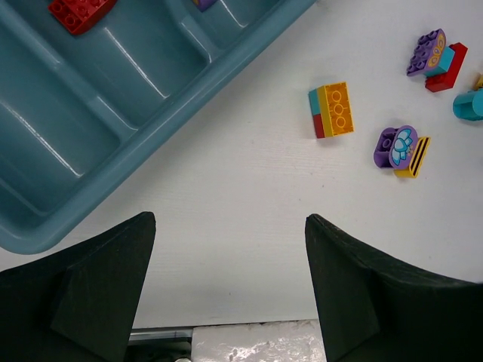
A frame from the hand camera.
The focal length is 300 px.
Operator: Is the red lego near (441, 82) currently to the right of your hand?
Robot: yep
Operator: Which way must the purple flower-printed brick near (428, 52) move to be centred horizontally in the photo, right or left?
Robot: left
